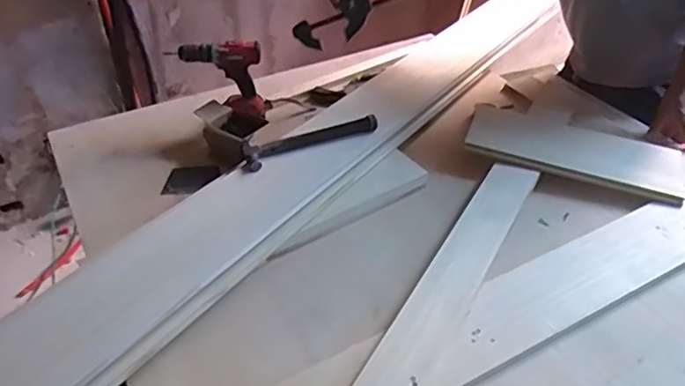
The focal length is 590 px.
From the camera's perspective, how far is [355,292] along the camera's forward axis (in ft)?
3.359

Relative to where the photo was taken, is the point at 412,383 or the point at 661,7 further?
the point at 661,7

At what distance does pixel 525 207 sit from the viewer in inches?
48.45

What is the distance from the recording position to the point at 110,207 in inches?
48.81

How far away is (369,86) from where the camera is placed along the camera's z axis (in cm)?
147.1

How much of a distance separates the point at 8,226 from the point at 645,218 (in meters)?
2.194

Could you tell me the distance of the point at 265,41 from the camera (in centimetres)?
256.6

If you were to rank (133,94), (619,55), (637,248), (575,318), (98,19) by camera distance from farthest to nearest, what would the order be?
(133,94)
(98,19)
(619,55)
(637,248)
(575,318)

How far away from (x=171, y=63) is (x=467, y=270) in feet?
5.536

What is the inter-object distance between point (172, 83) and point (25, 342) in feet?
5.353

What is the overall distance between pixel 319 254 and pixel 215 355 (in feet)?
0.809

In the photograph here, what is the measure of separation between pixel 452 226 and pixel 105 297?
2.142 ft

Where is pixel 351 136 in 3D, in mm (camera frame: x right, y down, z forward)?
(21, -127, 1311)

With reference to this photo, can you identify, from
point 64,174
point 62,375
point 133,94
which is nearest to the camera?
point 62,375

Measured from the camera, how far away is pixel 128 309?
36.75 inches

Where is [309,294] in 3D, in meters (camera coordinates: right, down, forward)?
(-0.057, 0.176, 1.017)

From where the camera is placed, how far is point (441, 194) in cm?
126.9

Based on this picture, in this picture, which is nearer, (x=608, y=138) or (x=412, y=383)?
(x=412, y=383)

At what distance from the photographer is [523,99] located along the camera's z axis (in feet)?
5.195

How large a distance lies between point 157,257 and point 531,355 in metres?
0.661

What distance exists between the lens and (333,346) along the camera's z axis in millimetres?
998

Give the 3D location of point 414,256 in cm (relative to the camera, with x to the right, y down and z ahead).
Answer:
(13.4, 11.9, 109.3)

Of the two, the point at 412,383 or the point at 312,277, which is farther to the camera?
the point at 312,277
